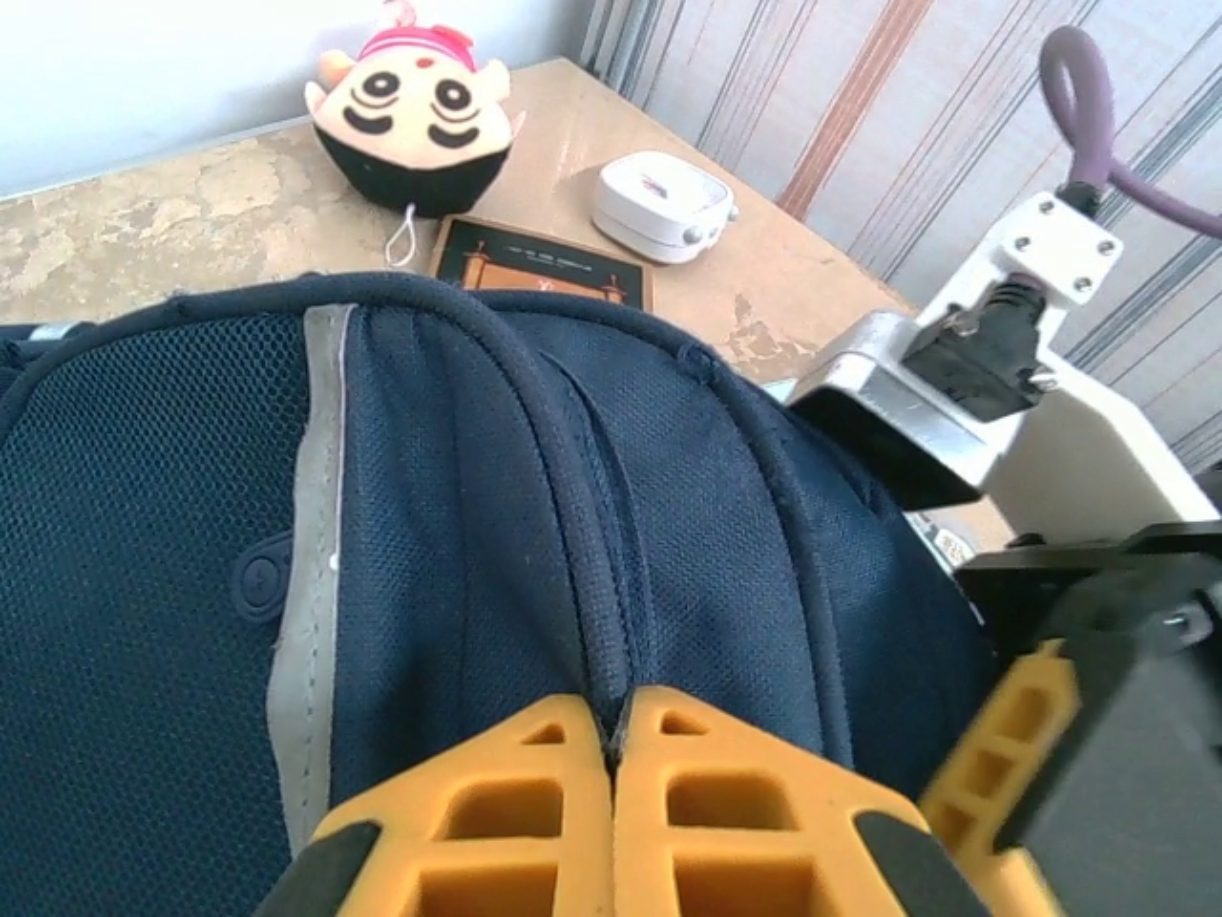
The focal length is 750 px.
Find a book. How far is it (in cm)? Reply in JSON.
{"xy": [478, 256], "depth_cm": 49.0}
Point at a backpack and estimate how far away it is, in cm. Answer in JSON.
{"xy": [210, 554], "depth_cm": 12.0}
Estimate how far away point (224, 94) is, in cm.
51.8
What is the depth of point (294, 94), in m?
0.56
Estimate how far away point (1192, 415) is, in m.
0.63
